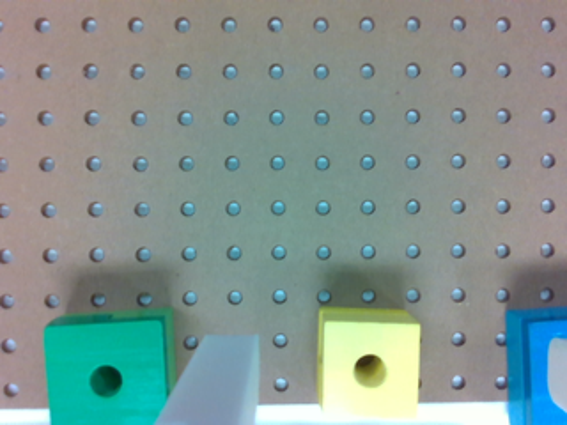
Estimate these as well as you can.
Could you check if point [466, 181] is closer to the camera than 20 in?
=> yes
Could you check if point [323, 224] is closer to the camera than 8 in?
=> no
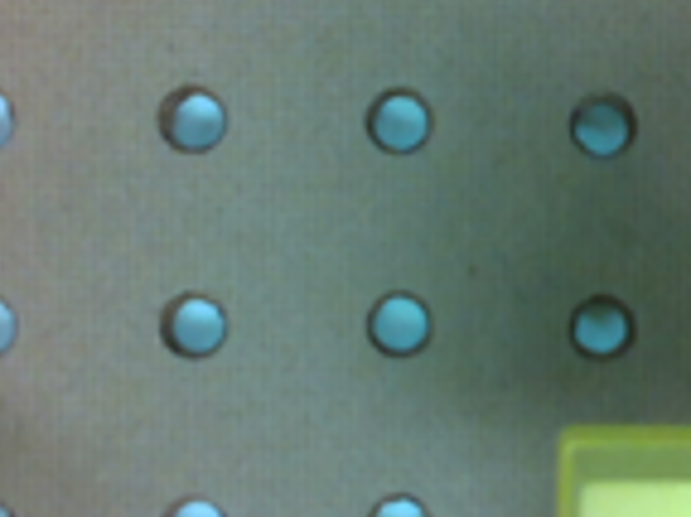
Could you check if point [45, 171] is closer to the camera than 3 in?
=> no
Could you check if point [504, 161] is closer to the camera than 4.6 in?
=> no
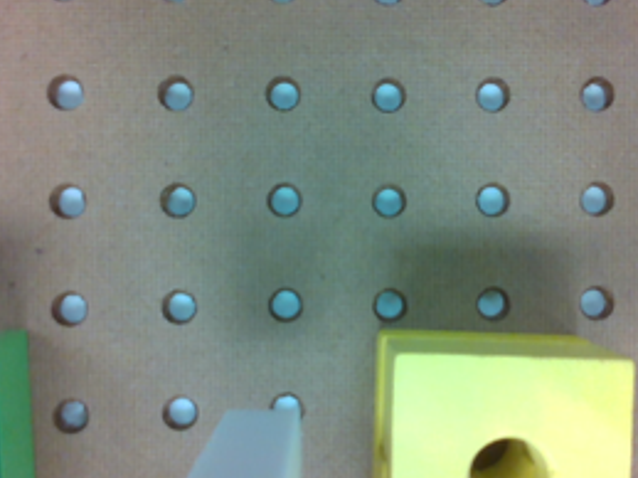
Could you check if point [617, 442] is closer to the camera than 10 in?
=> yes
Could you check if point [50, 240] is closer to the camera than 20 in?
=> yes
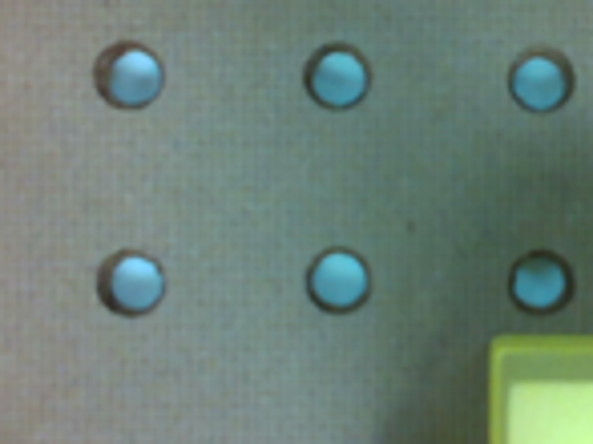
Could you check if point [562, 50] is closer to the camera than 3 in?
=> no
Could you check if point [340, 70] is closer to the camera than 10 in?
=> yes
